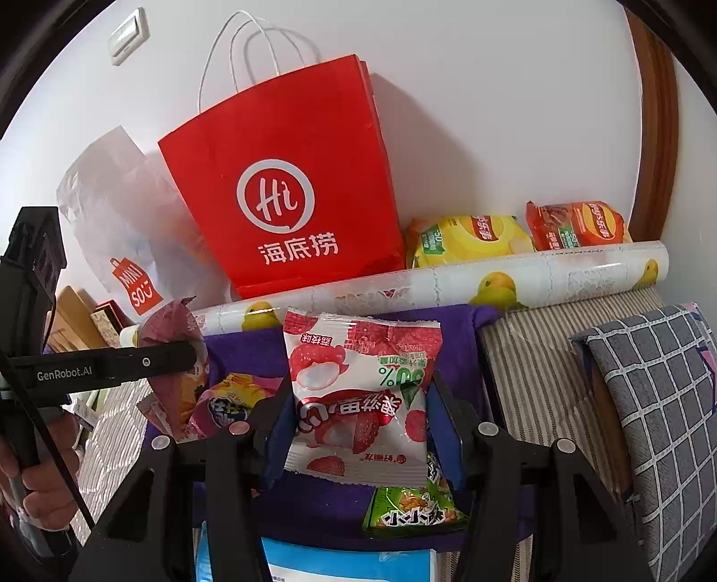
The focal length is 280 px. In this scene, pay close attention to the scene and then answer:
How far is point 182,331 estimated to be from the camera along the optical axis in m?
0.146

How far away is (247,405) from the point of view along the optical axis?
0.197 meters

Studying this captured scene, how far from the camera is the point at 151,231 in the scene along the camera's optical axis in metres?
0.260

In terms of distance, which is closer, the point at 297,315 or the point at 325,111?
the point at 297,315

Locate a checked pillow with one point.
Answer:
[659,385]

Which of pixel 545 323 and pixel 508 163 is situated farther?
pixel 508 163

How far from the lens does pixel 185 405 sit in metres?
0.139

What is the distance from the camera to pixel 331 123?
7.88 inches

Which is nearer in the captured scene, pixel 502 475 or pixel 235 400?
pixel 502 475

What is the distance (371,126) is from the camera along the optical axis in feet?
0.668

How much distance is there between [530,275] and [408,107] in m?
0.243

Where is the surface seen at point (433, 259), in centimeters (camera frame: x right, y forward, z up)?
(7.9, 30.8, 5.2)

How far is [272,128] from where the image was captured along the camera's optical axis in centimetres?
20.1

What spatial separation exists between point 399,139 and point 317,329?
30.3cm

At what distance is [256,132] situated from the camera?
7.99 inches

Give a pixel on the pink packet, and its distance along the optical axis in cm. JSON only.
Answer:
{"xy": [173, 327], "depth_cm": 14.3}

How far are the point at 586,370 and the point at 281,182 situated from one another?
34.4cm

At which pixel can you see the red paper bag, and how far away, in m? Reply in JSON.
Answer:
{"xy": [287, 193], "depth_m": 0.246}

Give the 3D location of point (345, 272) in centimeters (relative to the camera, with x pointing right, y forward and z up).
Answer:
(-2.1, 31.1, 3.7)

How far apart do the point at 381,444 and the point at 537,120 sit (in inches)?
16.20
